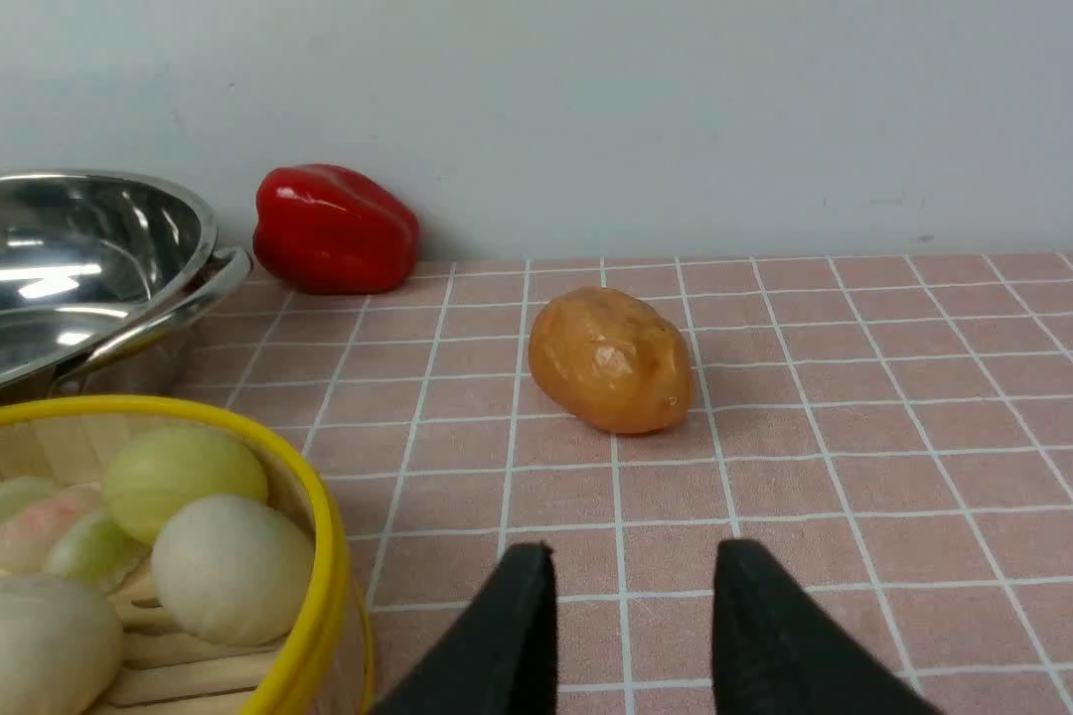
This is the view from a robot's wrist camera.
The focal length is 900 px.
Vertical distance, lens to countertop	256 millimetres.
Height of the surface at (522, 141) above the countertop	74 millimetres.
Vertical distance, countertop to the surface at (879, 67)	114 millimetres.
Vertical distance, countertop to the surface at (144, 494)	54 millimetres.
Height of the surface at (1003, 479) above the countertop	0 millimetres.
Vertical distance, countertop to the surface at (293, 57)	128 millimetres.
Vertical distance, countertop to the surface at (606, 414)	24 millimetres.
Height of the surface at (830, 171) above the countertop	51 millimetres.
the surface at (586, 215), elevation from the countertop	24 millimetres.
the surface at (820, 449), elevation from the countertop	0 millimetres.
